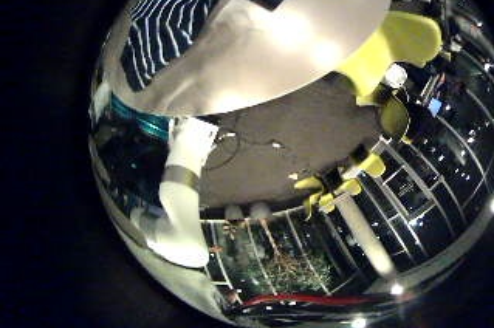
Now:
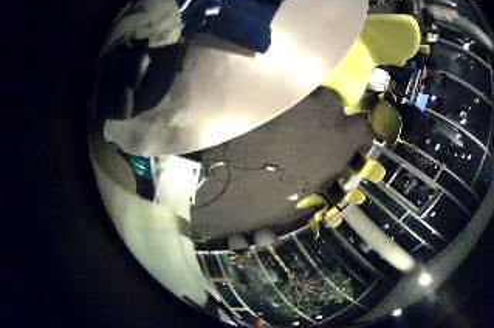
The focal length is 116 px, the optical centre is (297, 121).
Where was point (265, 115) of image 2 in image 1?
[282, 89]
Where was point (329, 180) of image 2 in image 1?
[329, 166]
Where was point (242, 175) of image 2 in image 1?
[248, 148]
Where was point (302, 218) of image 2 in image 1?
[298, 198]
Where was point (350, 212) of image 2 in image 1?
[344, 202]
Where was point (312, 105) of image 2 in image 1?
[325, 91]
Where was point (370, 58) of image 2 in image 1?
[389, 52]
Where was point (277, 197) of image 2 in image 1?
[278, 173]
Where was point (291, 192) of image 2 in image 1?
[292, 171]
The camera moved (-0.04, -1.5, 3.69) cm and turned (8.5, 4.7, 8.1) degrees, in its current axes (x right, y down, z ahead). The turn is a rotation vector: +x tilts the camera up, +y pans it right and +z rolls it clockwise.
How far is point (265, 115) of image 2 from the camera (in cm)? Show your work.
Same point in image 1: (282, 89)
Lens distortion: small
Corrected for the turn = (282, 89) rotated by (-8.5, -4.7, -8.1) degrees = (270, 110)
Parallax in x = 270 - 265 = 5 px, too small to triangulate
Depth ~ 20.3 cm
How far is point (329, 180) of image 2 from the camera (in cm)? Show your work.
Same point in image 1: (329, 166)
Lens distortion: small
Corrected for the turn = (329, 166) rotated by (-8.5, -4.7, -8.1) degrees = (328, 181)
Parallax in x = 328 - 329 = -1 px, too small to triangulate
Depth ~ 235.2 cm
